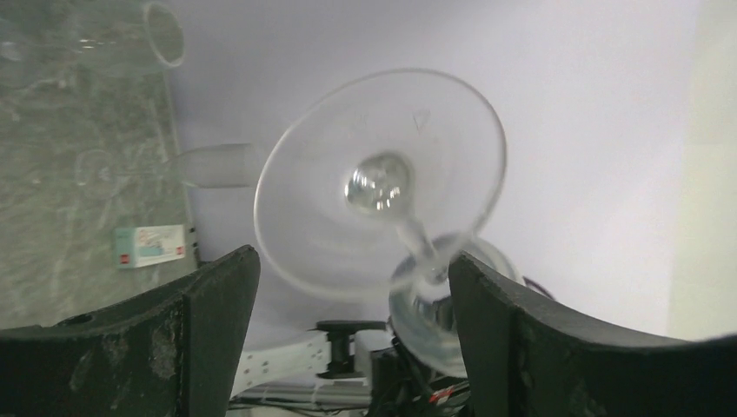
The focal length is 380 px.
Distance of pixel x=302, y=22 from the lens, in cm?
Somewhere near 63.1 centimeters.

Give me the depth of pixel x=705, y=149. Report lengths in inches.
Maybe 25.1 inches.

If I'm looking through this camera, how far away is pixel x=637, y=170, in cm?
It's 63.6 centimeters away.

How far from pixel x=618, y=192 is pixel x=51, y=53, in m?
About 0.842 meters, straight-line.

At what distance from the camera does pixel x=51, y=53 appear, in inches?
Approximately 16.8 inches.

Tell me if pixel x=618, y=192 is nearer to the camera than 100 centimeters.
Yep.

